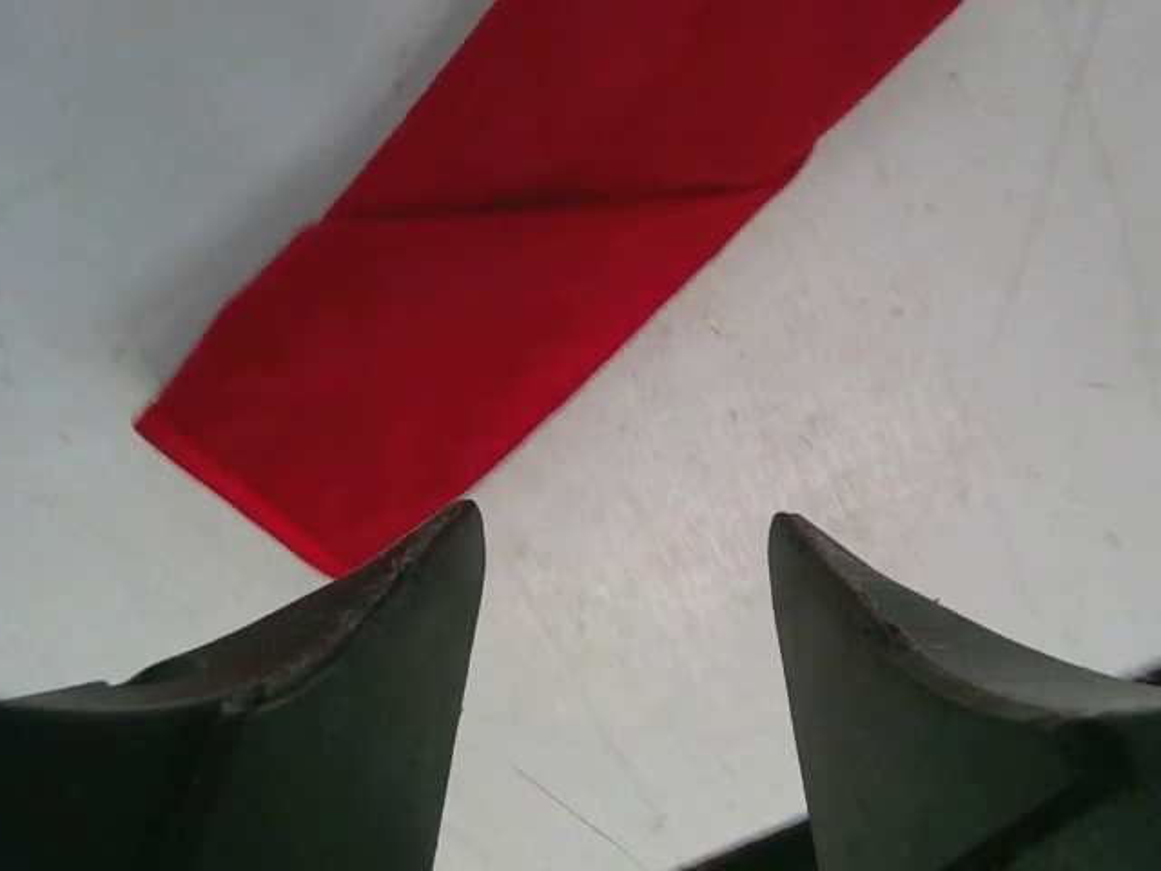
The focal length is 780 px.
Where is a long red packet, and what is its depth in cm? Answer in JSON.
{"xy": [615, 122], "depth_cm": 21.9}
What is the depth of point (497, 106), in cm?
21.9
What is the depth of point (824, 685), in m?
0.11
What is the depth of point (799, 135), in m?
0.23
